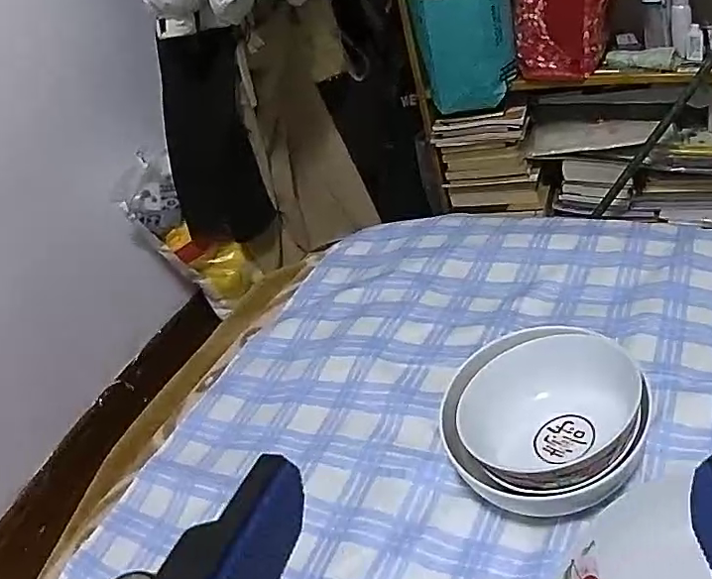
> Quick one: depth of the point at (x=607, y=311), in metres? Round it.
The depth is 0.50 metres.
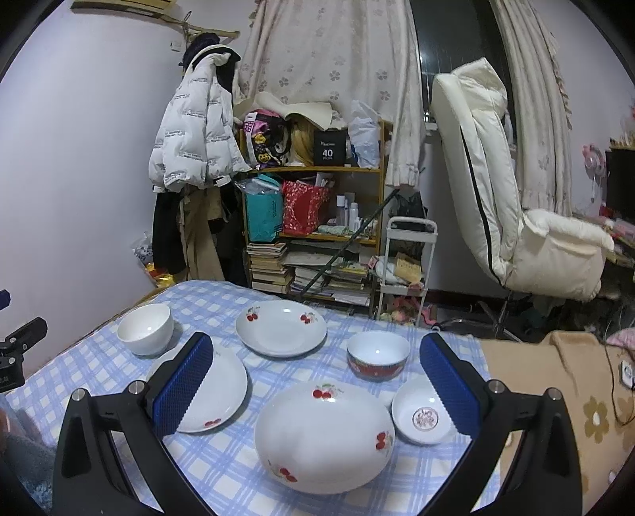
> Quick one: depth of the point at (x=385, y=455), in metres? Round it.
The depth is 0.23 metres.
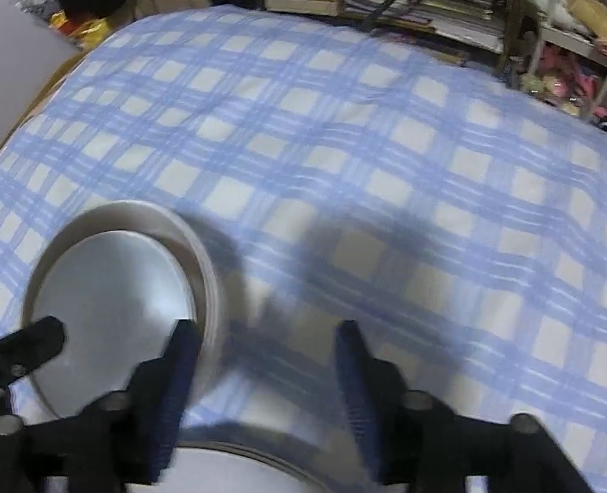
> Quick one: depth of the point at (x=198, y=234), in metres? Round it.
The depth is 0.25 metres.
